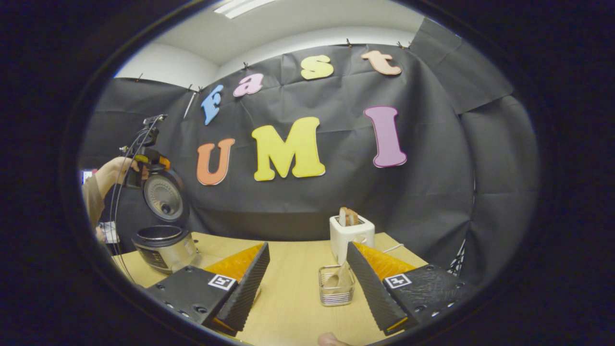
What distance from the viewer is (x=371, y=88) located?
594 mm

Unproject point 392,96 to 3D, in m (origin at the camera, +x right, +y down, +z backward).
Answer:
(0.425, -0.497, -0.555)

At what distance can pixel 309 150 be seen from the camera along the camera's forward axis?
68.3 centimetres

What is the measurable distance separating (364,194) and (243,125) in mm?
766

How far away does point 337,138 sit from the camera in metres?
0.647

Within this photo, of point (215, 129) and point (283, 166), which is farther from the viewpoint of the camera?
point (215, 129)

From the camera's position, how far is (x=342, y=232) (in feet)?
1.411

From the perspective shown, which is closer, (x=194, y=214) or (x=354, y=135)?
(x=354, y=135)

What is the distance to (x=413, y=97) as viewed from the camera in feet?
1.703

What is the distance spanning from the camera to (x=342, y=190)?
0.653 meters

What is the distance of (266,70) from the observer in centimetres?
78.9

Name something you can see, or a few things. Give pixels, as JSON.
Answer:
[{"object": "tan sleeve", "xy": [91, 202]}]

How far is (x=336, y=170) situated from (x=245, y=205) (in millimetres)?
489

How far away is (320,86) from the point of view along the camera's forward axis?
2.229 ft

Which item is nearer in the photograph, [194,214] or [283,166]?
[283,166]

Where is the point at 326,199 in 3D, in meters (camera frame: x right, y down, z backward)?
(0.096, 0.060, -0.673)

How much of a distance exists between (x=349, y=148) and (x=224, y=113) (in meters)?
0.851

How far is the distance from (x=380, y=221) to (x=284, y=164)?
541 millimetres
